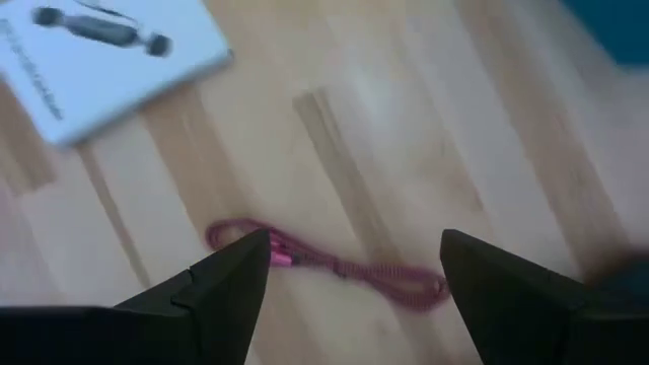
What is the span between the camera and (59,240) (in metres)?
0.200

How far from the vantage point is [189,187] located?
0.208m

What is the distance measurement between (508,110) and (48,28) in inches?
11.59

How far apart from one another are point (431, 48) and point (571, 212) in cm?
15.2

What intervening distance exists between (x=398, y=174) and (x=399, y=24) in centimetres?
10.3

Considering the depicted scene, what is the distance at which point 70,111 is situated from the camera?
19.0cm

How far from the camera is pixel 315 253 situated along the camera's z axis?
0.695 feet

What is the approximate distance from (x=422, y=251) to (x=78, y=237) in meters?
0.218

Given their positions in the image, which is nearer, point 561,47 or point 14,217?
point 14,217

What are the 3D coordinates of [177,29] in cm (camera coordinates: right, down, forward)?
(-9.0, -9.4, 19.7)

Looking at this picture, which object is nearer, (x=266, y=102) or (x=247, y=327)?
(x=247, y=327)

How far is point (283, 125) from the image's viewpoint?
0.703 ft

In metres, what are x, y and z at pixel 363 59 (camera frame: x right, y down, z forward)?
(0.024, -0.084, 0.220)

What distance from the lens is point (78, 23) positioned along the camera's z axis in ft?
0.627

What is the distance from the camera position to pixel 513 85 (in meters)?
0.230

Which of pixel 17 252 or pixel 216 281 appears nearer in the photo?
pixel 216 281

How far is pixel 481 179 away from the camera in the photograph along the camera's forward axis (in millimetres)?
226
